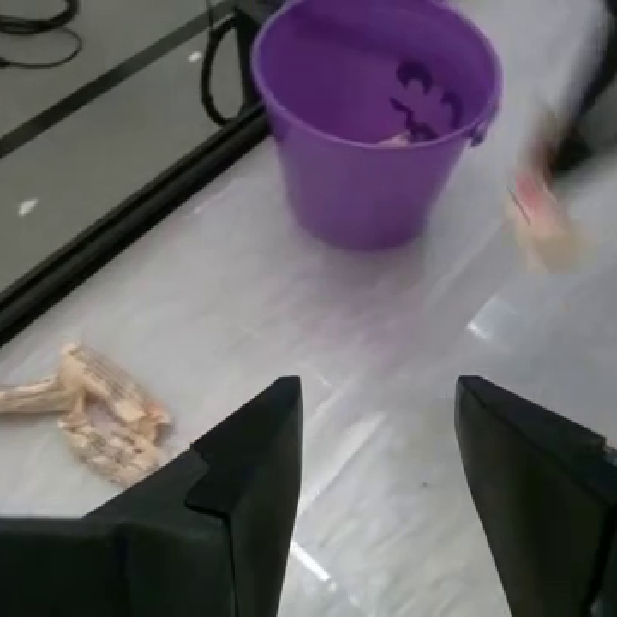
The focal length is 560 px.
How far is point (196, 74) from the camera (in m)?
1.742
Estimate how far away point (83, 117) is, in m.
1.636
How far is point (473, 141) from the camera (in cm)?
31.7
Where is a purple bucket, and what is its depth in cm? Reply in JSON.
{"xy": [376, 69], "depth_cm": 40.5}
